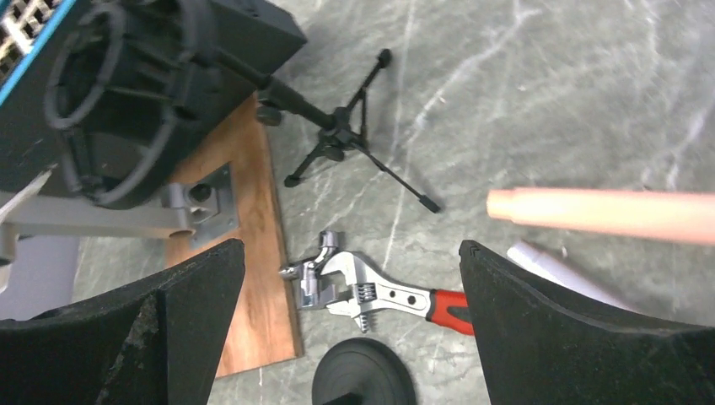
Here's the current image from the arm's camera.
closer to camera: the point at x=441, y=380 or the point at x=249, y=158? The point at x=441, y=380.
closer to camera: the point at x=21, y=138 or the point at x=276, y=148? The point at x=21, y=138.
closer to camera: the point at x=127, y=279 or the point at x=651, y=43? The point at x=651, y=43.
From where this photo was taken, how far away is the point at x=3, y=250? 29.3 cm.
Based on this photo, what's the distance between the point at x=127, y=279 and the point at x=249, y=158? 32.8 cm.
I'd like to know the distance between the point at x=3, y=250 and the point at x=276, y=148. 28.5 cm.
